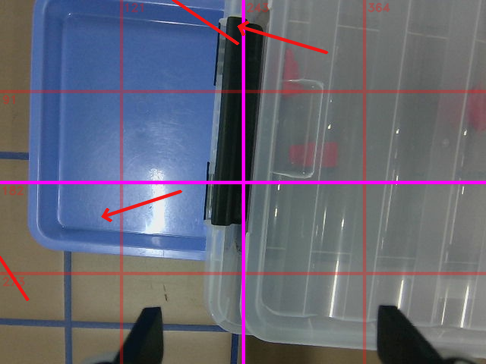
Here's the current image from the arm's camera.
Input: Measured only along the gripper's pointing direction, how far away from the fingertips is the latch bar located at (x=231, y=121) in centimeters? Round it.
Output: approximately 15 centimetres
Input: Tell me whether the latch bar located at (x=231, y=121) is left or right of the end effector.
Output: left
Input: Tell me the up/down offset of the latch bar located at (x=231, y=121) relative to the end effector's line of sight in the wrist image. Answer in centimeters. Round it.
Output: up by 10 centimetres
